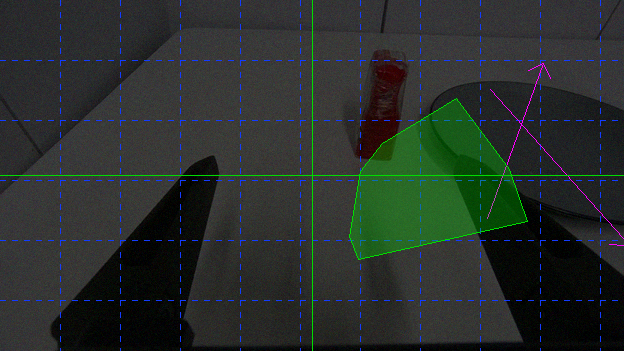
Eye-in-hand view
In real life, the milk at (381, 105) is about 9.6cm long.
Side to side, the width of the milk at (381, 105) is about 3.5cm.
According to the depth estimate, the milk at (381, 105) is 26.0cm from the camera.
